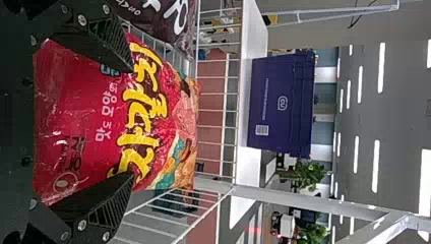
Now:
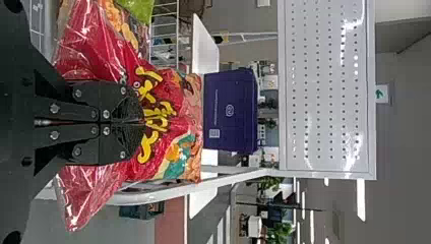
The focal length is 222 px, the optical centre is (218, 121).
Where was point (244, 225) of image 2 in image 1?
[276, 223]
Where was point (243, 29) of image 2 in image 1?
[295, 10]
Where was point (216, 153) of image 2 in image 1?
[259, 151]
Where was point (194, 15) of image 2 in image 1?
out of view
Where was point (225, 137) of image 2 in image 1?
[274, 136]
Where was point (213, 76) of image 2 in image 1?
[263, 62]
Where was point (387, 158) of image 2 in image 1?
out of view
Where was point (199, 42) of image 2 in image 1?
[249, 19]
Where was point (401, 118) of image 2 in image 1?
out of view
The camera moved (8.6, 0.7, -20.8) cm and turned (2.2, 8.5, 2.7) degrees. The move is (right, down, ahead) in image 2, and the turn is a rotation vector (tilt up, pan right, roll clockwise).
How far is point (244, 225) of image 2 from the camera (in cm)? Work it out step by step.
In image 1: (276, 223)
Lens distortion: small
Without the rotation = (276, 223) rotated by (-2.2, -8.5, -2.7) degrees = (247, 228)
Shift in x = 247 − 244 = 3 px, too small to triangulate
Estimated depth ≈ 737.4 cm
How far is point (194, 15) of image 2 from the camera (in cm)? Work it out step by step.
In image 1: out of view, so can't triangulate
Estimated depth ≈ 132.8 cm
